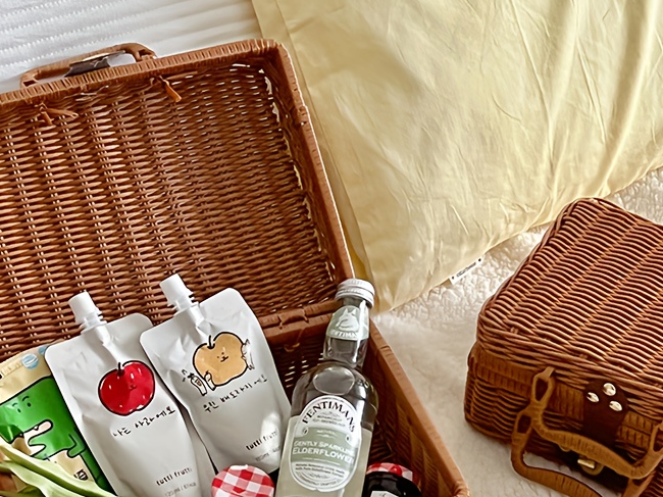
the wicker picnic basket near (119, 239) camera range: 106 cm
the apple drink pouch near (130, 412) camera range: 101 cm
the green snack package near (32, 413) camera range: 100 cm
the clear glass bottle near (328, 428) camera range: 96 cm
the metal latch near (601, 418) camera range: 98 cm
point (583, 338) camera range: 100 cm
